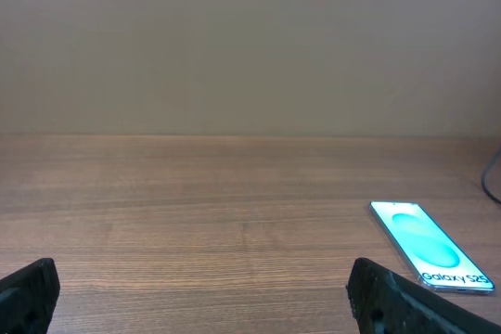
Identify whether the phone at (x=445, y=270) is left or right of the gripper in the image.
right
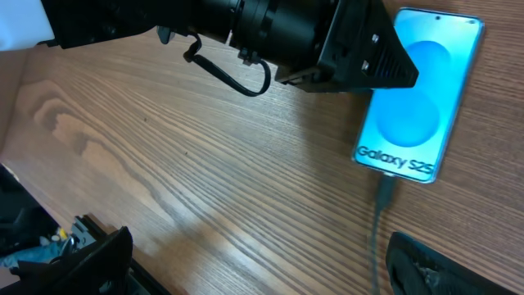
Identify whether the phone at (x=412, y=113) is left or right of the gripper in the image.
right
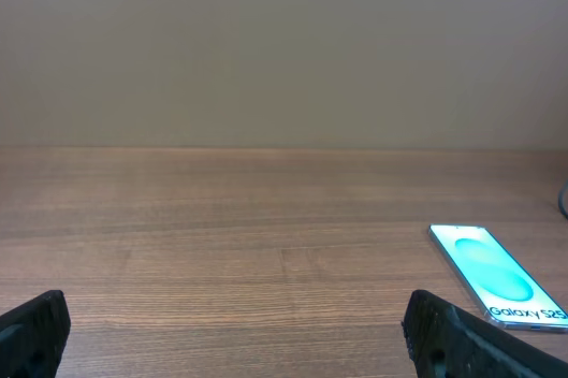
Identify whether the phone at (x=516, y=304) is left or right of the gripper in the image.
right
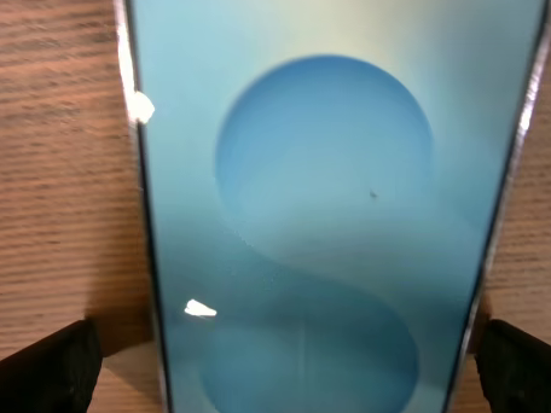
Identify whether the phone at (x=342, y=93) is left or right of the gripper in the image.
right
